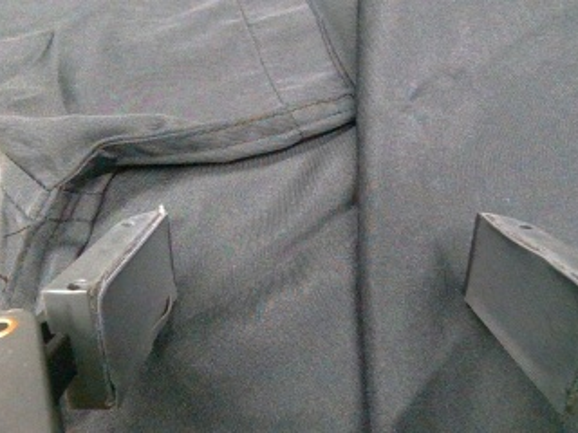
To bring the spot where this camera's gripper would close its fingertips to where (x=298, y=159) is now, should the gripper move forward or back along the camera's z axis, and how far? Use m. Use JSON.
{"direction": "forward", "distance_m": 0.058}

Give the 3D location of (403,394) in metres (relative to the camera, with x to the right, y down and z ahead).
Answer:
(0.032, 0.049, 0.108)

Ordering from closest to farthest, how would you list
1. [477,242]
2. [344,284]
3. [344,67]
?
1. [477,242]
2. [344,284]
3. [344,67]

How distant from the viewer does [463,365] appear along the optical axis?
11.4cm

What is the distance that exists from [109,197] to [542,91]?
0.666ft

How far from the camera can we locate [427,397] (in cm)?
10.9

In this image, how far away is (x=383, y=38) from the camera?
185 mm

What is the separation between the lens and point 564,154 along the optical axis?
0.551 ft

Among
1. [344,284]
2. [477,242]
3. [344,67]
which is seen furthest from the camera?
[344,67]

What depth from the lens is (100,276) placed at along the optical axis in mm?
70

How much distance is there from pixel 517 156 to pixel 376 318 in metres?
0.102

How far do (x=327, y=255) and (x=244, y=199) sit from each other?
1.64 inches

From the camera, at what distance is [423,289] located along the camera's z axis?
0.128 meters

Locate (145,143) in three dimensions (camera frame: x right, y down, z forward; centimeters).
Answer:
(-6.2, -3.1, 16.7)

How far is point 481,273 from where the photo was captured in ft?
0.319

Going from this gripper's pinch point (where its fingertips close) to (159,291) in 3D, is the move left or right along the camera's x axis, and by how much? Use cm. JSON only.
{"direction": "left", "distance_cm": 3.9}

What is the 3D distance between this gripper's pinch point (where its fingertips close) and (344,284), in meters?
0.029

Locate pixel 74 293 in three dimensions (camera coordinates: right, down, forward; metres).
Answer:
(-0.036, 0.013, 0.065)

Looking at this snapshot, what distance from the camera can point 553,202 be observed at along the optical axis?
0.512ft

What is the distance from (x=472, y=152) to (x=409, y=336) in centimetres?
9.1

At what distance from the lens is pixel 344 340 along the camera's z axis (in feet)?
0.402

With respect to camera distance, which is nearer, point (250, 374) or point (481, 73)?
point (250, 374)

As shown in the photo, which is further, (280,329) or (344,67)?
(344,67)

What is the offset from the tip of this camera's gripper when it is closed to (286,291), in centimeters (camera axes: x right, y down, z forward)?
(-1.0, 1.8, 2.0)

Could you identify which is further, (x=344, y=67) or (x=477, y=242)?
(x=344, y=67)

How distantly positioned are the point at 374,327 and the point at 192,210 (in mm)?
86

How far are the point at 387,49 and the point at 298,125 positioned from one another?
0.188ft
